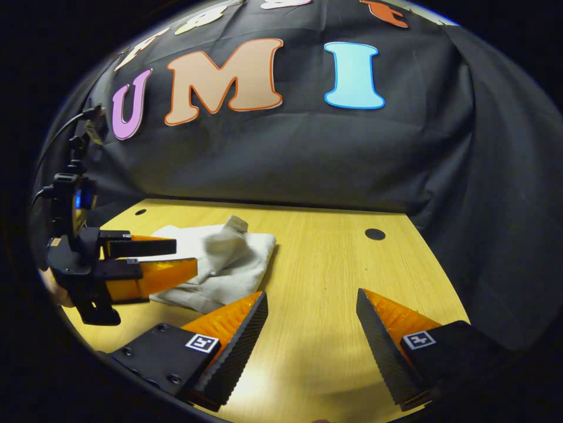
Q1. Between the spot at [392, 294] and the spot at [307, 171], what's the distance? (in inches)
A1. About 16.5 inches.

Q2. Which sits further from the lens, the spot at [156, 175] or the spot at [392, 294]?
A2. The spot at [156, 175].

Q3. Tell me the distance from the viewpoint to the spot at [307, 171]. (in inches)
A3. About 20.7 inches.

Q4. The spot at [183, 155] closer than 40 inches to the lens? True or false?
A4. True.

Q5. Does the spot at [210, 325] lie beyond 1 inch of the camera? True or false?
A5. True.

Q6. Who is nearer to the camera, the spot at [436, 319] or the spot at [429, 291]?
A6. The spot at [436, 319].

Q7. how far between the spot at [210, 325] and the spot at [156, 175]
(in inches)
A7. About 29.8 inches.

